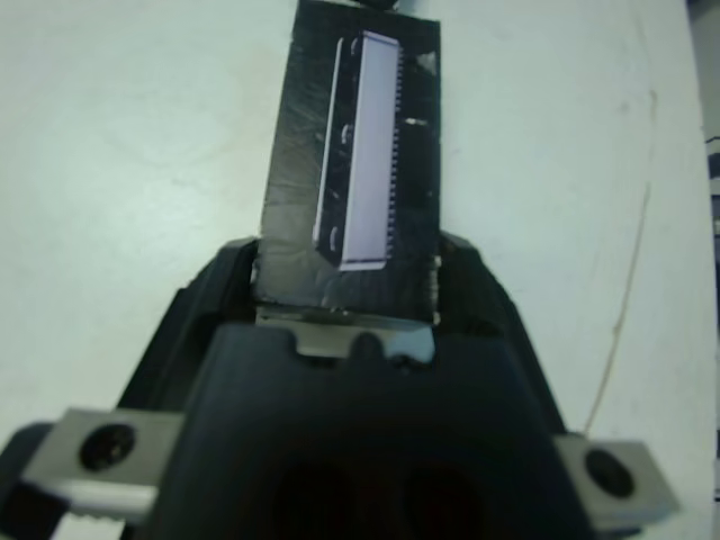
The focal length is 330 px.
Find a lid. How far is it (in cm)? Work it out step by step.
Pixel: (361, 169)
Endpoints: (272, 156), (440, 174)
Apparent size = √((440 - 272)² + (174 - 156)²) = 169 px
True size ≈ 5.3 cm
Distance = focal length · true size / apparent size = 330 · 5.3 / 169 = 10.3 cm
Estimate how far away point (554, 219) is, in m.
0.153
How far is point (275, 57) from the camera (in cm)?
14.8
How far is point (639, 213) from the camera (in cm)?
16.5
